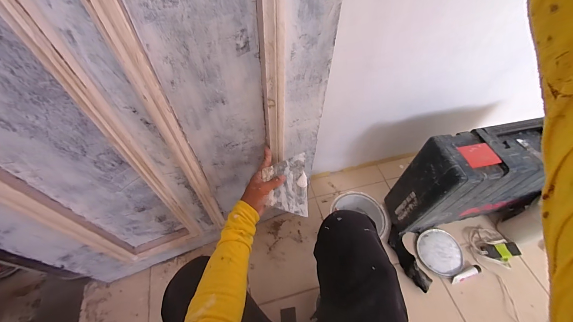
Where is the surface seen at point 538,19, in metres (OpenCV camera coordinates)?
(0.204, -0.115, 0.203)

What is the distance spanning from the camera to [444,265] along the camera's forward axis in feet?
2.822

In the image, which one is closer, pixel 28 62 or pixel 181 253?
pixel 28 62

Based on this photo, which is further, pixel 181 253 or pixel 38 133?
pixel 181 253

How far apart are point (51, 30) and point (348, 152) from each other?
89.8 cm

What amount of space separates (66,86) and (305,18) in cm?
33.4

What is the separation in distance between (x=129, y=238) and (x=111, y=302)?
0.275 metres

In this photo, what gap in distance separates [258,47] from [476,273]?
98.4 centimetres

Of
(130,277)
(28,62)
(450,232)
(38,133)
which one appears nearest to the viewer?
(28,62)

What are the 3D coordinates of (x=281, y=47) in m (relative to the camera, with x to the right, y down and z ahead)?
(-0.008, -0.174, 0.381)

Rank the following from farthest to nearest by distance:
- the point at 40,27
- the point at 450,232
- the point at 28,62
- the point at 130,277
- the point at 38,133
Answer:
1. the point at 450,232
2. the point at 130,277
3. the point at 38,133
4. the point at 28,62
5. the point at 40,27

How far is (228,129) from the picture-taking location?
516mm

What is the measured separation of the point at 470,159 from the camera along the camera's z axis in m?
0.625

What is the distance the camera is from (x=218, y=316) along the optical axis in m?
0.405

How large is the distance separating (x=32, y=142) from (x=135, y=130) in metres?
0.143

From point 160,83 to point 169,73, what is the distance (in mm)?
22

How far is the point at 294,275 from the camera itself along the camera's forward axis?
83.5 centimetres

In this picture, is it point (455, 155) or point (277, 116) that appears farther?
point (455, 155)

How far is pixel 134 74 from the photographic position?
326 mm

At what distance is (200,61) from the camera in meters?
0.383

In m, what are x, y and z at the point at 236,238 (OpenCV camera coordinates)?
(-0.099, 0.153, 0.493)

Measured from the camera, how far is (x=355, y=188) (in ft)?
3.436

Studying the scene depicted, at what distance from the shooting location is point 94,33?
28.7 centimetres
